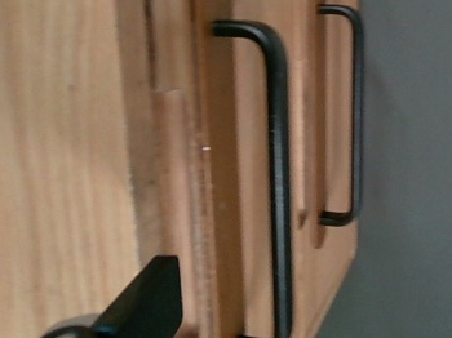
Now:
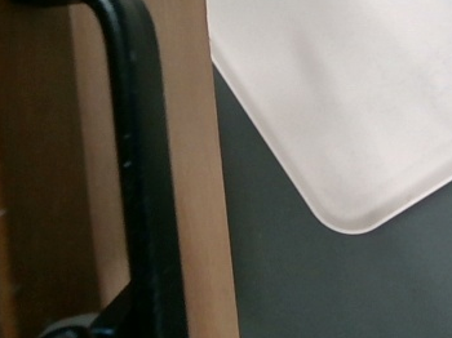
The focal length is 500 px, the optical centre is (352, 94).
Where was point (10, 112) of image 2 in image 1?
moved
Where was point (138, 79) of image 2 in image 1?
moved
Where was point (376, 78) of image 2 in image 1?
out of view
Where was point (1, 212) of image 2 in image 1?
moved
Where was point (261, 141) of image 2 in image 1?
out of view
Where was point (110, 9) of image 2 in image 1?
moved
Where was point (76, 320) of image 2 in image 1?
on the gripper
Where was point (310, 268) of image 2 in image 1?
out of view
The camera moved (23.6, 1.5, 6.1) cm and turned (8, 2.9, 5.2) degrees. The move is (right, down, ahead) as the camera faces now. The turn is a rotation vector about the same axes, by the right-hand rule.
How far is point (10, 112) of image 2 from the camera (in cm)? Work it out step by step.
In image 1: it moved, so can't triangulate
Estimated depth ≈ 12.5 cm
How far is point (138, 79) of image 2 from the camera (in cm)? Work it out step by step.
In image 1: it moved, so can't triangulate
Estimated depth ≈ 11.6 cm
